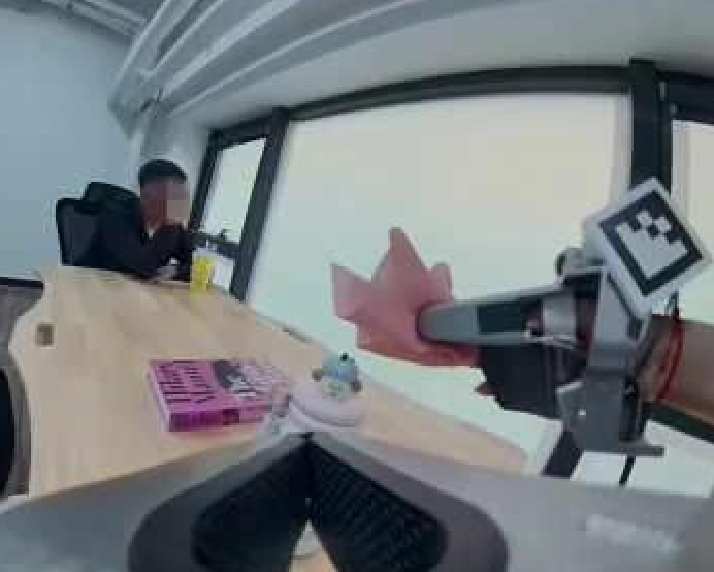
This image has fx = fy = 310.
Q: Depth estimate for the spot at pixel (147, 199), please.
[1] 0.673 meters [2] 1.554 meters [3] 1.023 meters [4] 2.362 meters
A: [3] 1.023 meters
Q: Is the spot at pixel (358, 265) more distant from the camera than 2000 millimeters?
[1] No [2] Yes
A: [1] No
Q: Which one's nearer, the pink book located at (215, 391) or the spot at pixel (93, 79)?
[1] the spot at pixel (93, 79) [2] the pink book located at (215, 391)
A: [2] the pink book located at (215, 391)
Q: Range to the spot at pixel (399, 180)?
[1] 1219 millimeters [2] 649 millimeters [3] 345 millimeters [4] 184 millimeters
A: [1] 1219 millimeters
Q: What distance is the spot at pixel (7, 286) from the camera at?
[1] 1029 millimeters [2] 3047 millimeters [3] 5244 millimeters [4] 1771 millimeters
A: [4] 1771 millimeters
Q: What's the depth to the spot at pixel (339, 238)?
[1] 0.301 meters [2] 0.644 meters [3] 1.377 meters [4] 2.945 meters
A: [3] 1.377 meters
